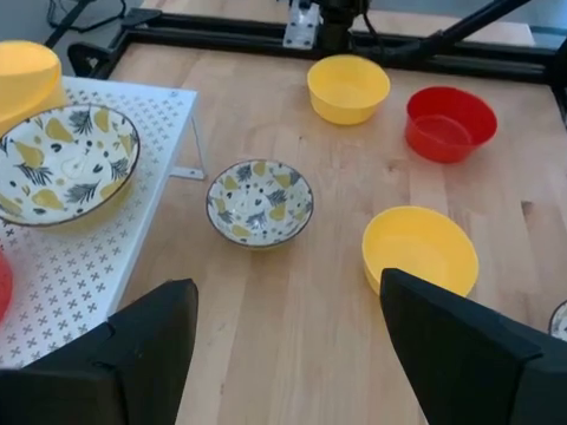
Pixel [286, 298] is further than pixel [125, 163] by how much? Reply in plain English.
By about 11.0 centimetres.
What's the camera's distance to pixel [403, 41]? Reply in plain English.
Approximately 70.5 centimetres.
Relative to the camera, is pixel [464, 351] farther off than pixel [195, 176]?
No.
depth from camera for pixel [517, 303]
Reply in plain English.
The depth is 43.7 centimetres.
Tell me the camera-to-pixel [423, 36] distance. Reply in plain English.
It's 72.6 centimetres away.
